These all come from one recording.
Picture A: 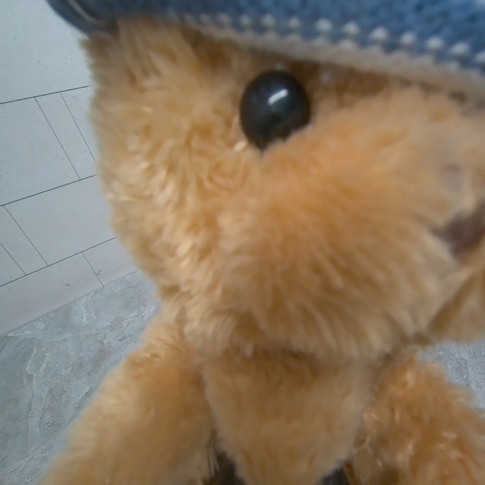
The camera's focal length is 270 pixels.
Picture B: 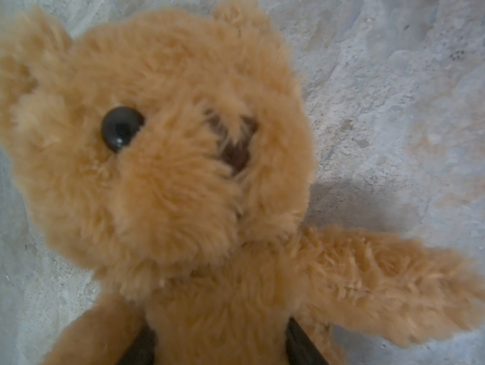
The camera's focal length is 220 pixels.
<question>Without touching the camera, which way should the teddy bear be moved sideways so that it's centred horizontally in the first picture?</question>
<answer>left</answer>
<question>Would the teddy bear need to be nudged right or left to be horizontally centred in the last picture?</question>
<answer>right</answer>
